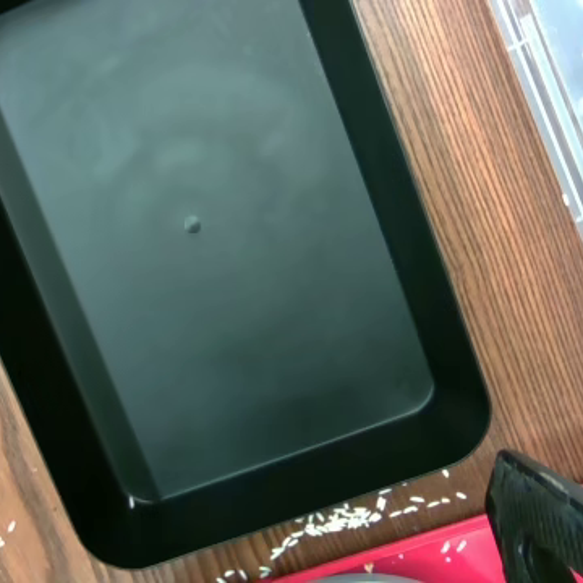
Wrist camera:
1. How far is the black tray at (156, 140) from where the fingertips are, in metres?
0.194
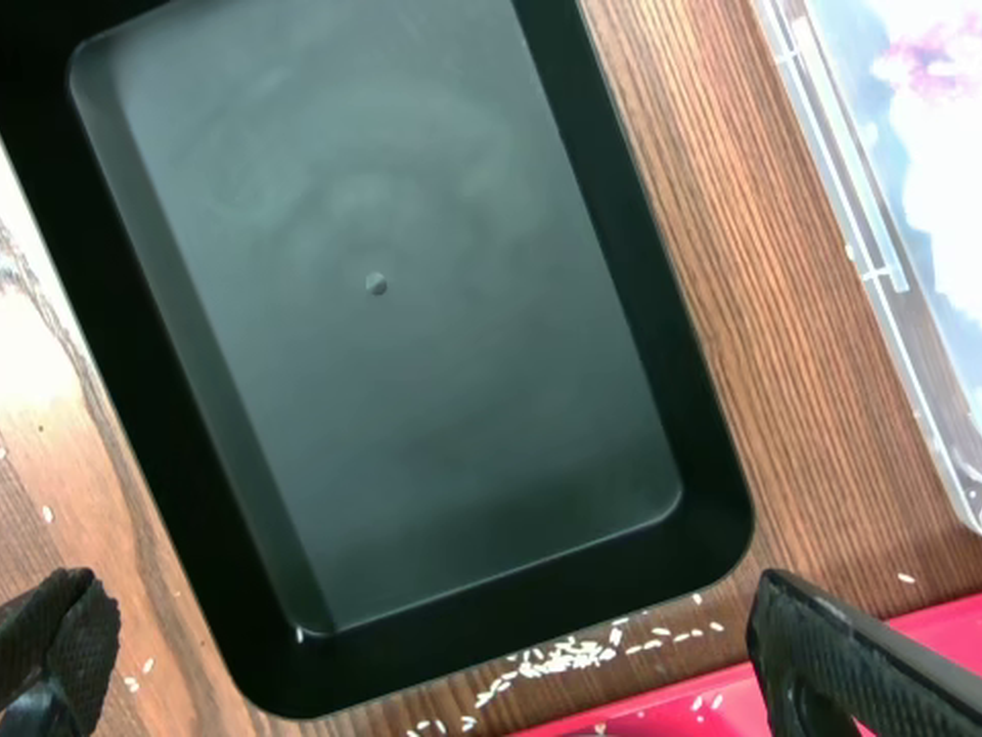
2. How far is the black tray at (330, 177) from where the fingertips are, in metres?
0.191
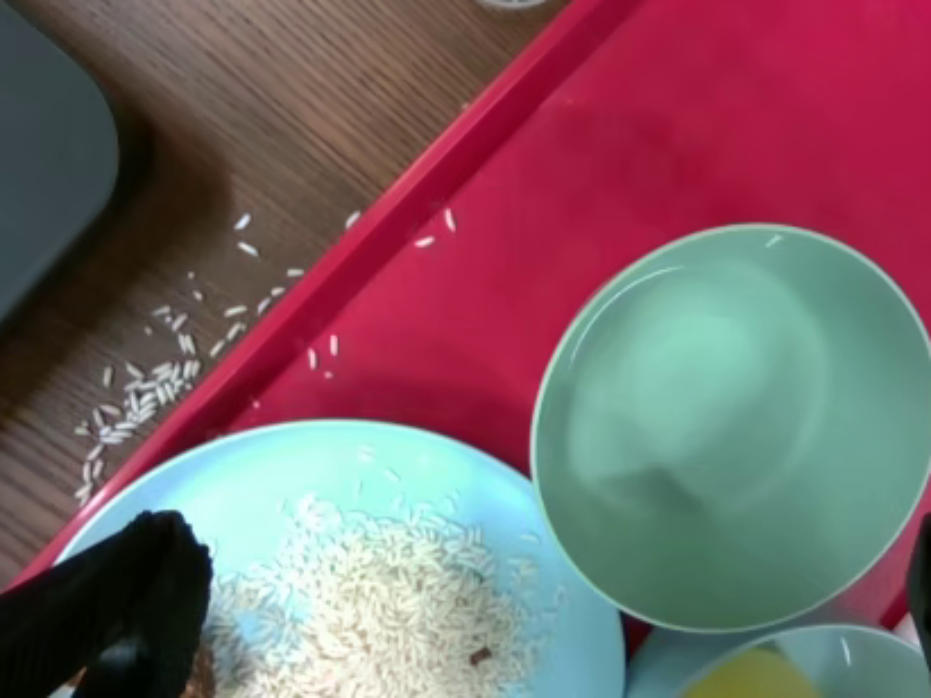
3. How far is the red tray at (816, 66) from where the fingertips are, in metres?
0.197
